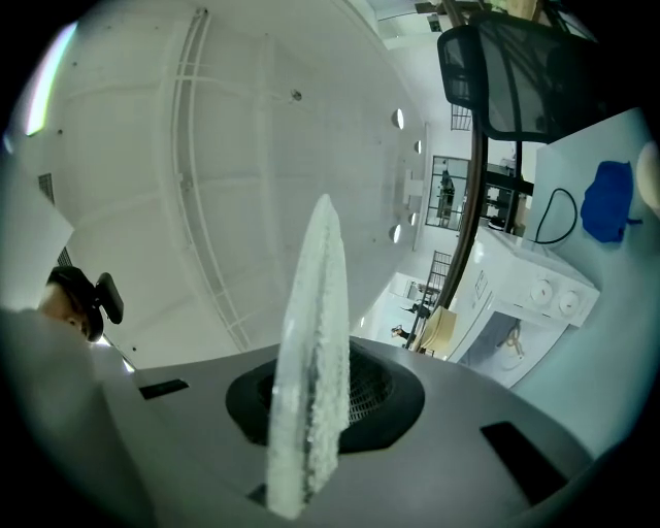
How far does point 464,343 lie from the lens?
10.89 inches

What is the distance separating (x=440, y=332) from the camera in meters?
0.37

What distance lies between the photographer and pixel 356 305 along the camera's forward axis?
12.669 ft
